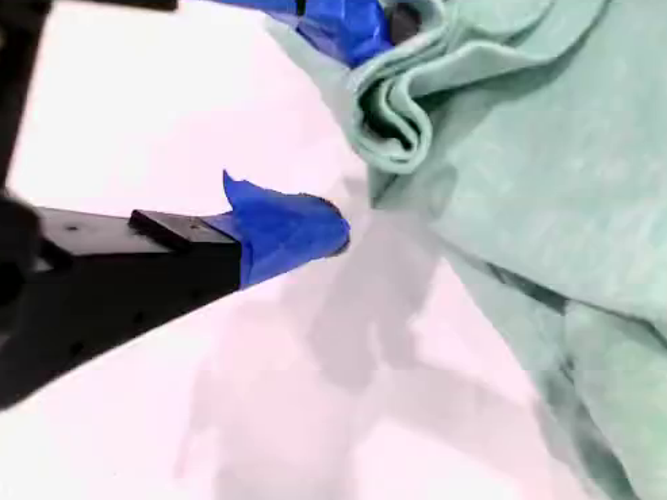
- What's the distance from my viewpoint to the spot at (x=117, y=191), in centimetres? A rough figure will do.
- The spot at (x=117, y=191) sits about 27 cm away.
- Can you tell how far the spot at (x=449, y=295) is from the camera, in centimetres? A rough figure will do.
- Close to 15 cm.
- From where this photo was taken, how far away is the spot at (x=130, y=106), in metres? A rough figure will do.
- It's about 0.27 m away.
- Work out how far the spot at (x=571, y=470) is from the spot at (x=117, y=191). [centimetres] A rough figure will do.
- My estimate is 22 cm.
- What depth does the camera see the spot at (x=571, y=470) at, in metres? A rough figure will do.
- It's roughly 0.13 m from the lens.
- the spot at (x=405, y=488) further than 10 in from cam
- No.
